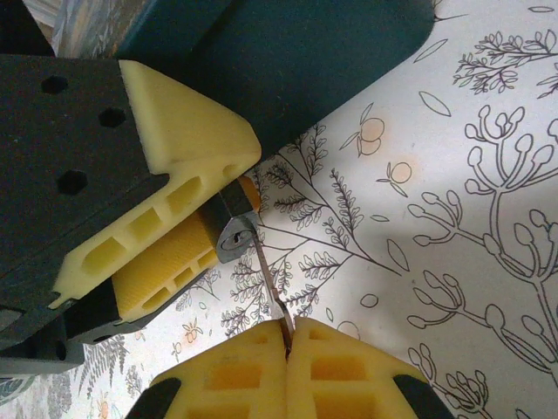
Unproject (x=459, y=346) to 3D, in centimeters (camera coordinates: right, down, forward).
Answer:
(4.6, 3.5, 8.7)

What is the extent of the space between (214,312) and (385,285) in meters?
0.092

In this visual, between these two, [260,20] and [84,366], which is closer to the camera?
[260,20]

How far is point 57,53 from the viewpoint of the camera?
0.531 feet

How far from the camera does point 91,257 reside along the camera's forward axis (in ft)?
0.255

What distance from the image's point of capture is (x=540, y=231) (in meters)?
0.079

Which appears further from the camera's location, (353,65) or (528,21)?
(353,65)

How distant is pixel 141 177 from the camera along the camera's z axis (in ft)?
0.229

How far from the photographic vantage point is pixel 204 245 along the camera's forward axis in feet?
0.373

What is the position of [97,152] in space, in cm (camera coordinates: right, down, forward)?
(-3.9, -1.2, 7.1)

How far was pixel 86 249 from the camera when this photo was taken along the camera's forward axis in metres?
0.070

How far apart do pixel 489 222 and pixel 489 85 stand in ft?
0.126

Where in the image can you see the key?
[272, 292]

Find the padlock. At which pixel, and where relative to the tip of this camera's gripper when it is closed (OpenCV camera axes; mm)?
[234,236], offset (-15, -27, 9)

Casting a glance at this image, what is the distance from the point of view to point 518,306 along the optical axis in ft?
0.262

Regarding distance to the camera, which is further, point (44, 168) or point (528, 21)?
point (528, 21)

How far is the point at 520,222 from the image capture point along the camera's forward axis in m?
0.083

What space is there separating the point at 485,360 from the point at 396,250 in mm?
36

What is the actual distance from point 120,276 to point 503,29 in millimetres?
134
